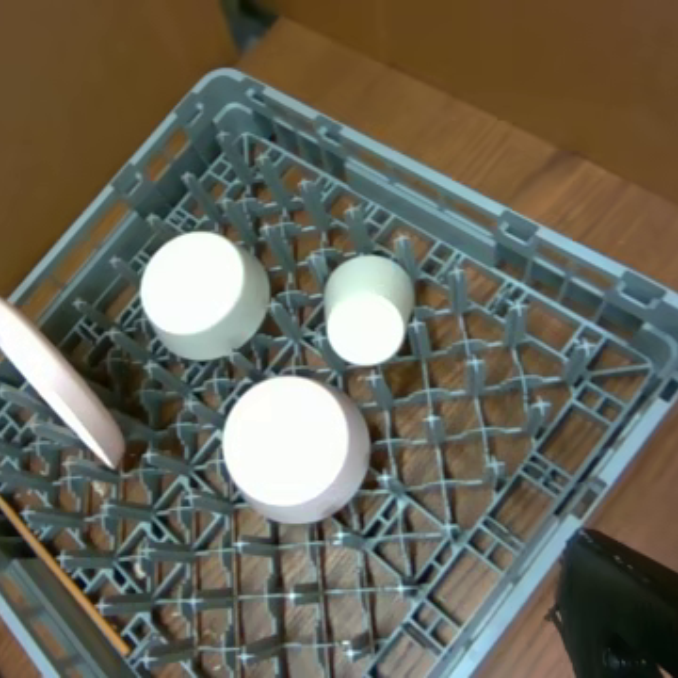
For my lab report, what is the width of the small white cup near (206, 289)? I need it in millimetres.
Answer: 114mm wide.
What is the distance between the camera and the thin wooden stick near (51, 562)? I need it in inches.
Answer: Its depth is about 22.0in.
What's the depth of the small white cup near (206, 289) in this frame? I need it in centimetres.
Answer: It's about 52.9cm away.
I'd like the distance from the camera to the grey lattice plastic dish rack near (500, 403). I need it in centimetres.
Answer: I'd estimate 50.4cm.
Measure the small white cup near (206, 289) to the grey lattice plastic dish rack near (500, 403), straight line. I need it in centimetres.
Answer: That's roughly 26.5cm.
